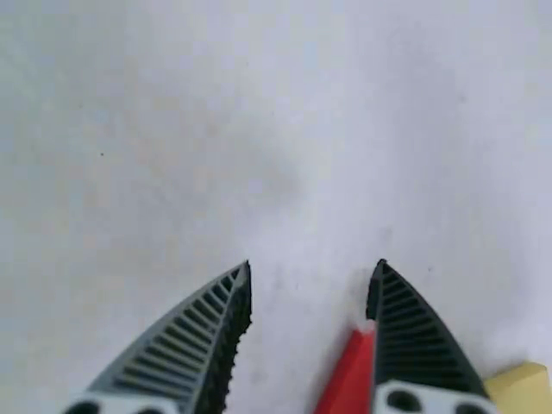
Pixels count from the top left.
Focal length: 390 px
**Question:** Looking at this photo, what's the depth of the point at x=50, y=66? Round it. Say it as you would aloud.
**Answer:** Fourteen centimetres

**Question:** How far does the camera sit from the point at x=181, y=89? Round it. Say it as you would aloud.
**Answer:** Fifteen centimetres

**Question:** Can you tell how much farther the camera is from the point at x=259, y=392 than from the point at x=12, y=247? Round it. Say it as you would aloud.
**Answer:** Two centimetres

